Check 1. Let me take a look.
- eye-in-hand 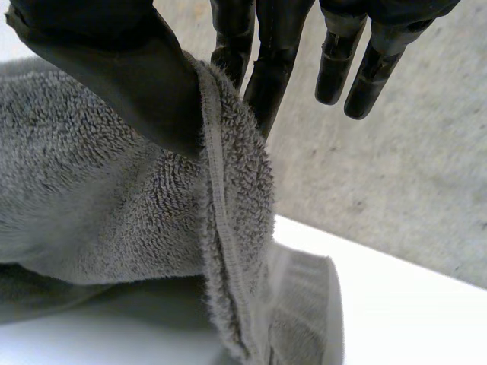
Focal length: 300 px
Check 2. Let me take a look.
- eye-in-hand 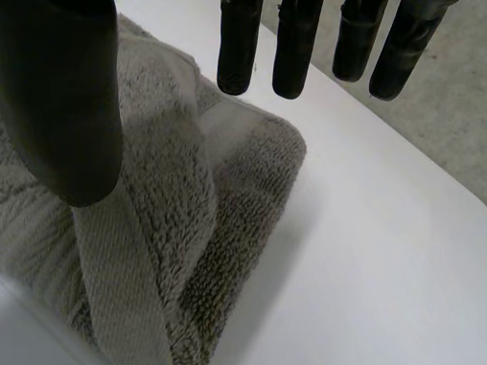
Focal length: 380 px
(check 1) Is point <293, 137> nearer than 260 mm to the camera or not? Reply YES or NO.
NO
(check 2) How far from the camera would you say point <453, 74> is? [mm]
about 521 mm
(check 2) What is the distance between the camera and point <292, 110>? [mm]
about 412 mm
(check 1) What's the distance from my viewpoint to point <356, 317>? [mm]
about 336 mm
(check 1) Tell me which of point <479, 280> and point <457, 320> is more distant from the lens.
point <479, 280>
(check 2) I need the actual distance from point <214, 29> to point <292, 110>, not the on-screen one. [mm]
about 146 mm
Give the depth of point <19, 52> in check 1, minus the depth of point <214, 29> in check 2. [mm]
210 mm
